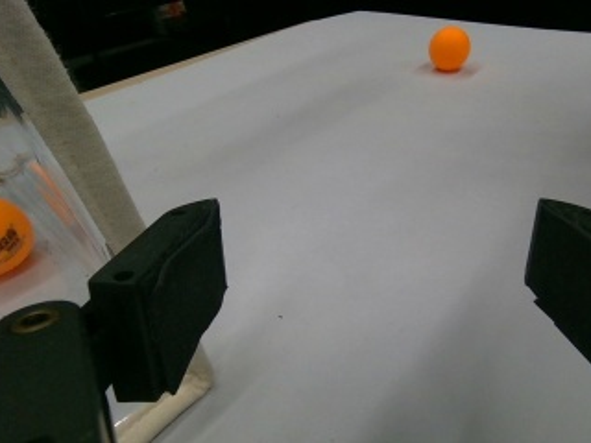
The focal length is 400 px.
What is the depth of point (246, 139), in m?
0.309
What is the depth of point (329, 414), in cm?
14.1
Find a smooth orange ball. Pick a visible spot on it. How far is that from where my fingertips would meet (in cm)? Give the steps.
Where the fingertips would meet: at (384, 228), depth ≈ 11.2 cm
Smooth orange ball: at (451, 41), depth ≈ 38.2 cm
Ahead = object depth − fingertip depth = 38.2 − 11.2 = 27.0 cm
Right of the fingertips ≈ 8.8 cm
Down from the fingertips ≈ -17.5 cm
Straight-line distance = √(ahead² + right² + down²) = √(27.0² + 8.8² + (-17.5)²) = 33.4 cm
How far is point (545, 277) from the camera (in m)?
0.092
